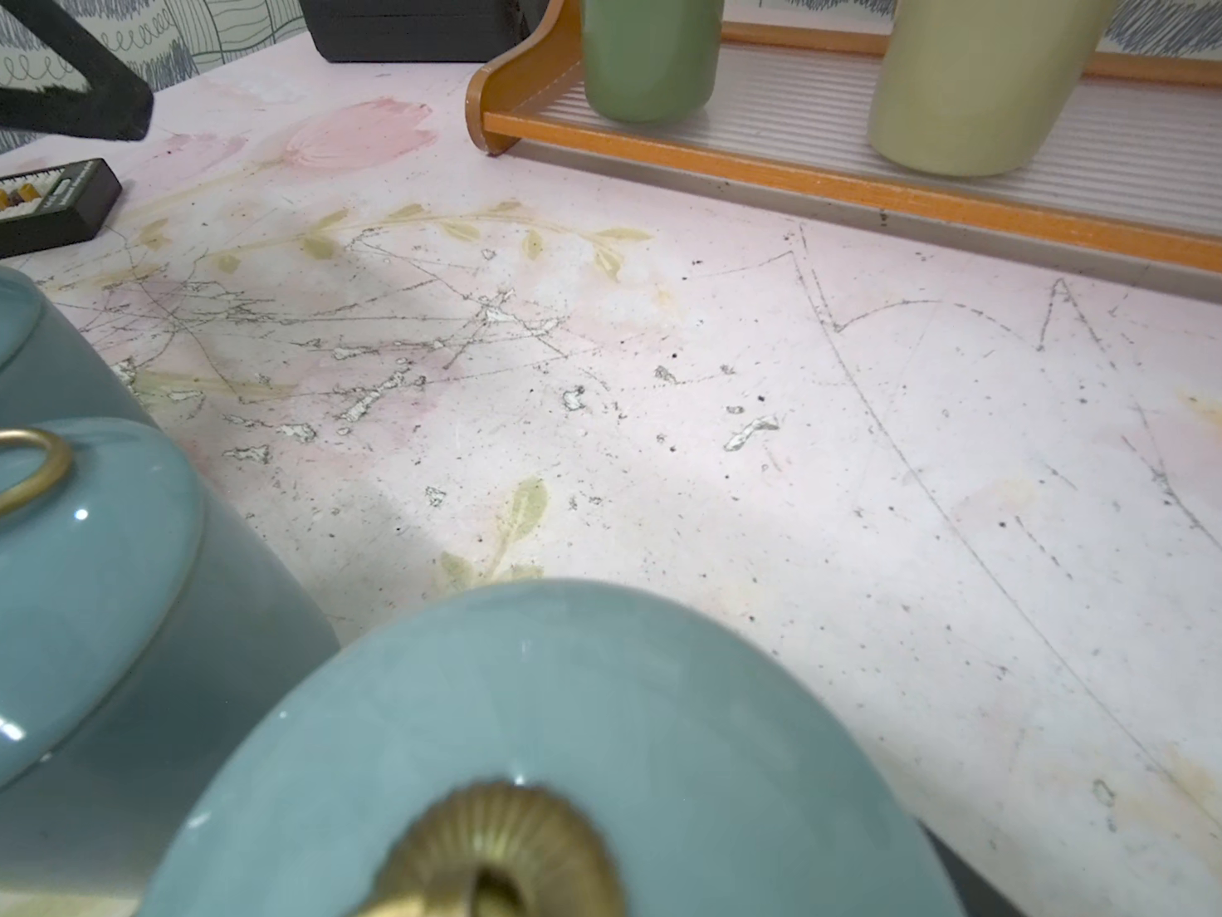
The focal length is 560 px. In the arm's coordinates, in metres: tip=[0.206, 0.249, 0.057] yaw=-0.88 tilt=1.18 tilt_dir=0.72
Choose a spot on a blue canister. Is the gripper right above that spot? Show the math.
Blue canister: at (41, 631)
Spot straight below the gripper: (579, 859)
Error right in the picture ≈ -0.075 m
Error up in the picture ≈ 0.014 m
Picture right, in the arm's axes = (cos(yaw), sin(yaw)) = (cos(-0.88), sin(-0.88)) = (0.637, -0.771)
Picture up, in the arm's axes = (-sin(yaw), cos(yaw)) = (0.771, 0.637)
Move = error right * picture right + error up * picture up = -0.075 * (0.637, -0.771) + 0.014 * (0.771, 0.637) = (-0.037, 0.067) m
Goal = tip + move = (0.206, 0.249) + (-0.037, 0.067) = (0.169, 0.316) m
Length of the move = sqrt((-0.037)^2 + 0.067^2) = 0.077 m
Lined up (within 0.02 m)? 0.077 >= 0.02, so no
